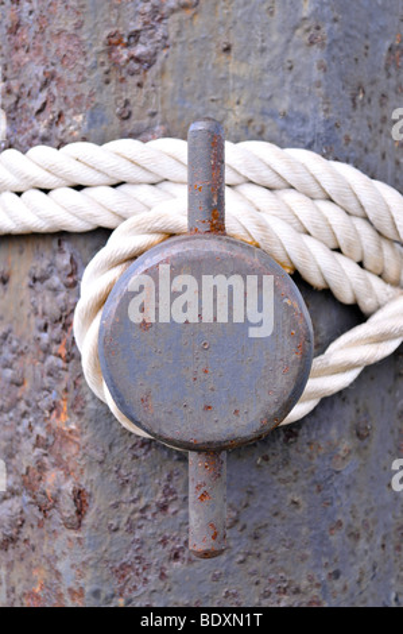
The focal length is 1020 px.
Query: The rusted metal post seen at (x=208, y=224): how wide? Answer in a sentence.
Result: I'd estimate 2.7cm.
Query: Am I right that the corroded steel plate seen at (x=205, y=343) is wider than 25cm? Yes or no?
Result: No.
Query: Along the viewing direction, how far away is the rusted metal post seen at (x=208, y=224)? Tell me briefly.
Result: About 84.9cm from the camera.
